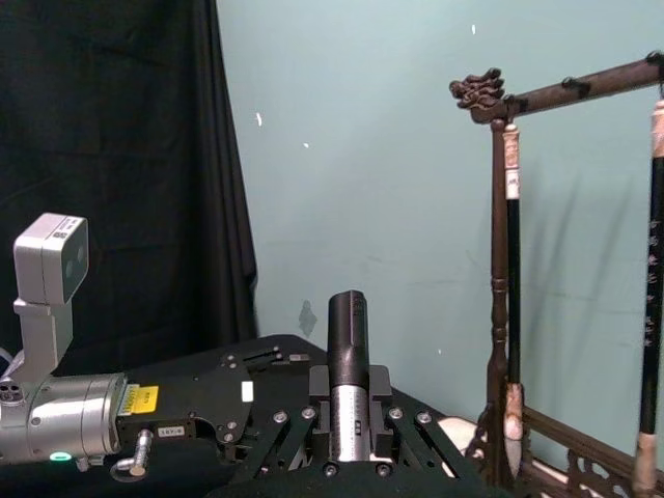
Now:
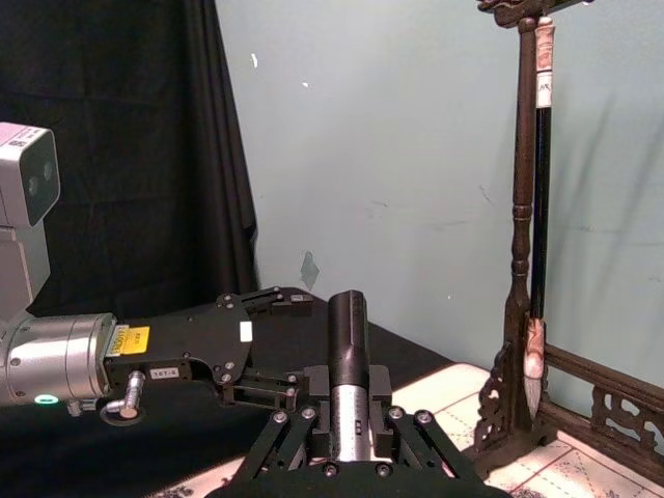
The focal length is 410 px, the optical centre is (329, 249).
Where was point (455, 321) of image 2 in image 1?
[446, 375]
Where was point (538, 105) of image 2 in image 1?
[508, 196]
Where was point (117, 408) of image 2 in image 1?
[127, 466]
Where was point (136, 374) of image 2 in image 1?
[145, 432]
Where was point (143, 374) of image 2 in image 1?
[151, 432]
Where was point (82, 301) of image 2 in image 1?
[84, 346]
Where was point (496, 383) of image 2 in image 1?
[480, 443]
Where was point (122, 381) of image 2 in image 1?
[131, 439]
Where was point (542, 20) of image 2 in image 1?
[508, 126]
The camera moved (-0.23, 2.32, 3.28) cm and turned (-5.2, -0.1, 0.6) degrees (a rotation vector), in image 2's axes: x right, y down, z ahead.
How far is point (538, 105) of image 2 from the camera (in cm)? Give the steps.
Match in image 1: (508, 196)
Lens distortion: small
Corrected for the turn = (508, 196) rotated by (5.2, 0.1, -0.6) degrees = (511, 156)
Disparity in y = 156 - 105 = 51 px
Pixels from centre = 156 - 249 = -93 px
Depth = (focal length × move down - pixels from centre × move ahead) / disparity = (410 × 2.32 - (-93) × 3.28) / 51 = (951.2 - (-305.04)) / 51 = 1256.24 / 51 = 24.6 cm
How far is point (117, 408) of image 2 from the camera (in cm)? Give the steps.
Match in image 1: (127, 466)
Lens distortion: small
Corrected for the turn = (127, 466) rotated by (5.2, 0.1, -0.6) degrees = (138, 422)
Disparity in x = 138 - 117 = 21 px
Pixels from centre = 138 - 329 = -191 px
Depth = (focal length × move right - pixels from centre × move ahead) / disparity = (410 × (-0.23) - (-191) × 3.28) / 21 = (-94.3 - (-626.48)) / 21 = 532.18 / 21 = 25.3 cm
